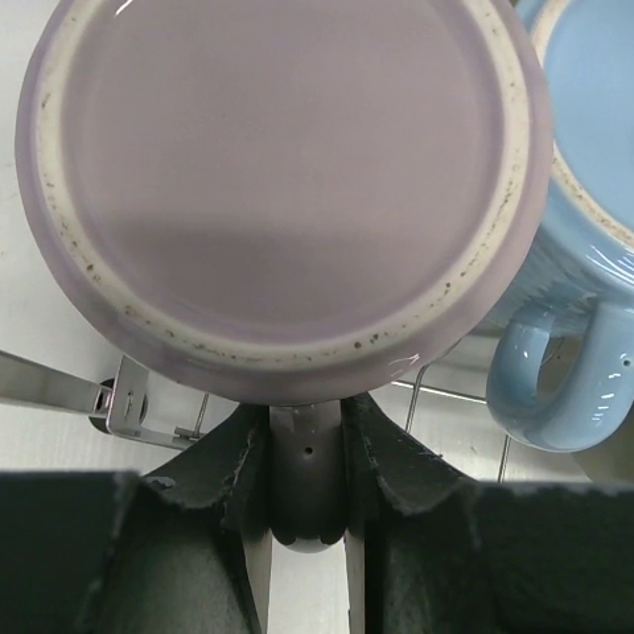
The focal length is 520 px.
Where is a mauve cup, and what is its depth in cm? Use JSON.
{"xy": [283, 194], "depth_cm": 9.6}
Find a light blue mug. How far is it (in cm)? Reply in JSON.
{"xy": [633, 251], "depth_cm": 11.3}
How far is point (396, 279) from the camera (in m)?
0.09
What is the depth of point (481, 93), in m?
0.10
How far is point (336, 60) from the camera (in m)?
0.10
